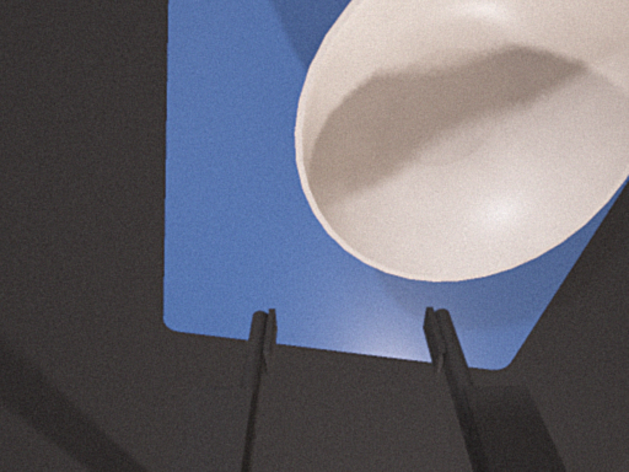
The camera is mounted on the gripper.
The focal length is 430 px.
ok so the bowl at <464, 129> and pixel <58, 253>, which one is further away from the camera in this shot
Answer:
Pixel <58, 253>
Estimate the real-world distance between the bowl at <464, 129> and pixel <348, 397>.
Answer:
0.247 m
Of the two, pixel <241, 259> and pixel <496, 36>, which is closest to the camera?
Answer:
Pixel <496, 36>
